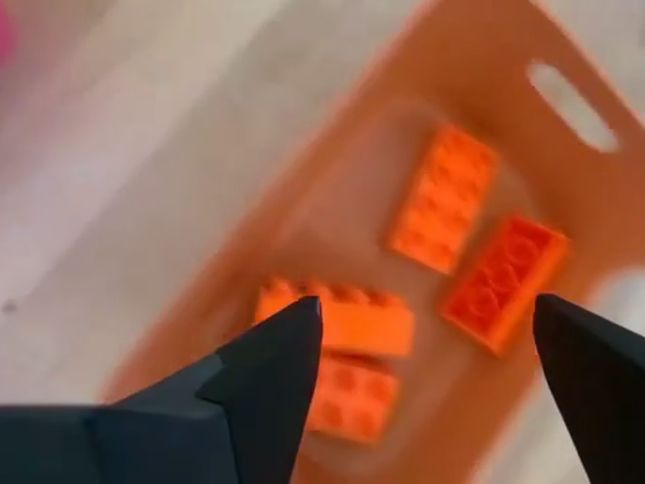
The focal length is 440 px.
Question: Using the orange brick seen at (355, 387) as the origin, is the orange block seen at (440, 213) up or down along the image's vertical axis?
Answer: up

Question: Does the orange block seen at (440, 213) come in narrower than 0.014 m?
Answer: nope

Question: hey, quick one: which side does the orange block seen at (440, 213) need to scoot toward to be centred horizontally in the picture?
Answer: left

